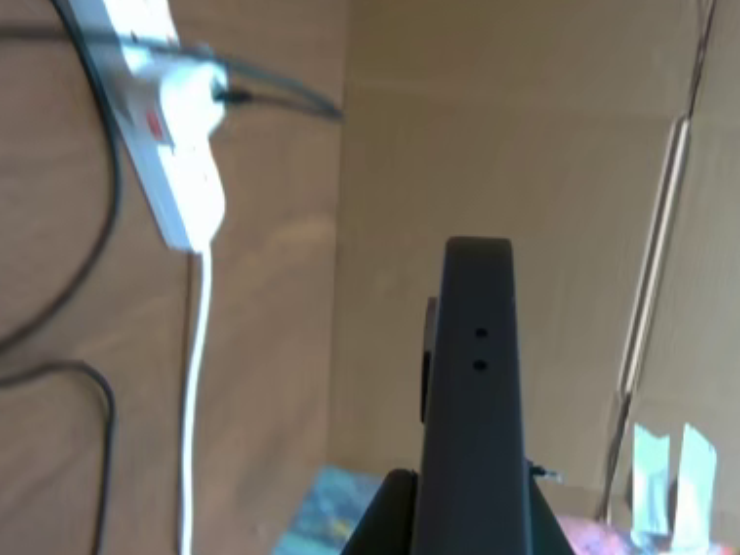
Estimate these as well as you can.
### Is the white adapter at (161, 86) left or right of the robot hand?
Left

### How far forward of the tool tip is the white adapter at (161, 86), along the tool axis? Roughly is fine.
308 mm

